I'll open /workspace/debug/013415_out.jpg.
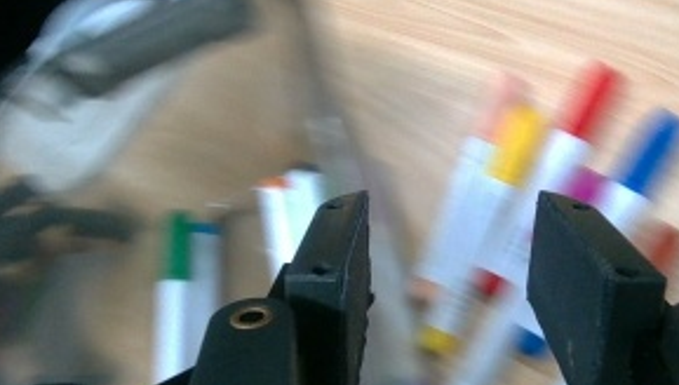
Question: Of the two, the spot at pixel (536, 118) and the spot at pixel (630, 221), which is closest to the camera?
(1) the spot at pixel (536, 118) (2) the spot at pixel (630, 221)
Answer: (2) the spot at pixel (630, 221)

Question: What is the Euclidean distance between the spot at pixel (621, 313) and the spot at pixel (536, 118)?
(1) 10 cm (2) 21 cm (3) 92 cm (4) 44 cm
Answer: (2) 21 cm

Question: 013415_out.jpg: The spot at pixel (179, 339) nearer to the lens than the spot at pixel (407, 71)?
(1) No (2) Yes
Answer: (2) Yes

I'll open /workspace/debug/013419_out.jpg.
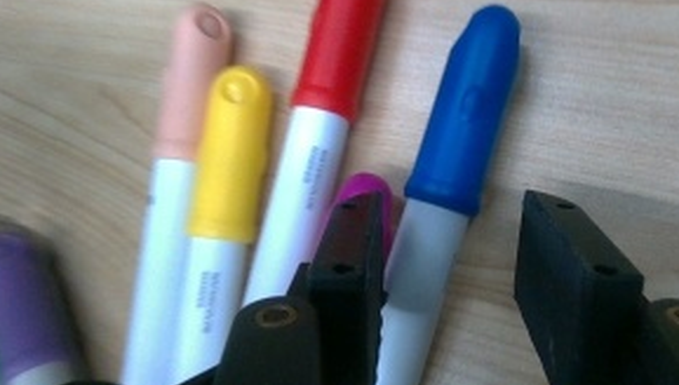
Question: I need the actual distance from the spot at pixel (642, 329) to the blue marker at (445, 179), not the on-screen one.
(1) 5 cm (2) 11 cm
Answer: (1) 5 cm

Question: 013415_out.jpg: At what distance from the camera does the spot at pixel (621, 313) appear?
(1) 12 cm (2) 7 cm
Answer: (2) 7 cm

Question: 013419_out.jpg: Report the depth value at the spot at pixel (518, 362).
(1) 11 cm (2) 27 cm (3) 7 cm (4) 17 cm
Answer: (1) 11 cm

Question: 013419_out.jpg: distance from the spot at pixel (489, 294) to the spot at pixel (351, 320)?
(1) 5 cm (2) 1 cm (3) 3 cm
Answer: (1) 5 cm

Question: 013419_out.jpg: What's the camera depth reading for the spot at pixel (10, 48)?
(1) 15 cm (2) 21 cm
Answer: (2) 21 cm

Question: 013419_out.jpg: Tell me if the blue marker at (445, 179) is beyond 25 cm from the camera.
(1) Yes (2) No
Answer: (2) No

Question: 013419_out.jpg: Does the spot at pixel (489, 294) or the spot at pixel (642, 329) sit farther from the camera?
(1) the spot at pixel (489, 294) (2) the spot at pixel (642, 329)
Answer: (1) the spot at pixel (489, 294)

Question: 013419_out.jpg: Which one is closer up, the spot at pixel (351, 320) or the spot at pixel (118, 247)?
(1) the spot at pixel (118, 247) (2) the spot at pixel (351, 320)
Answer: (2) the spot at pixel (351, 320)

